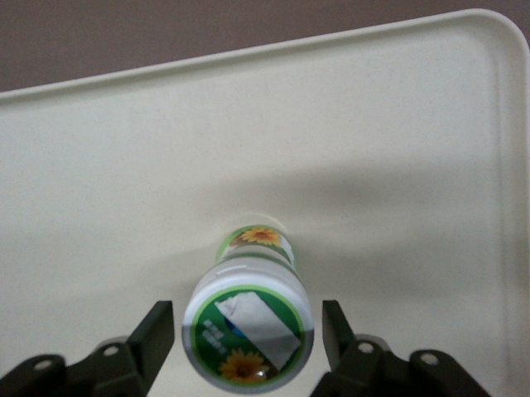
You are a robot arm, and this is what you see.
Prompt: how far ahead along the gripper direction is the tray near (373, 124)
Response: approx. 5.3 cm

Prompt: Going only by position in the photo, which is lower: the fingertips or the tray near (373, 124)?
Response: the fingertips

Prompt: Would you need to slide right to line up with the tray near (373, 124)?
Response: yes

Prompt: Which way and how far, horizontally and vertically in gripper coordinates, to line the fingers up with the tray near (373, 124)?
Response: right by 7.3 cm and up by 9.3 cm

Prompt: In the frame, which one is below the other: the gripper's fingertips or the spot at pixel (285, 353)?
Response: the spot at pixel (285, 353)

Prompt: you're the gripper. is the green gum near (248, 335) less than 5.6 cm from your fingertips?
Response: yes

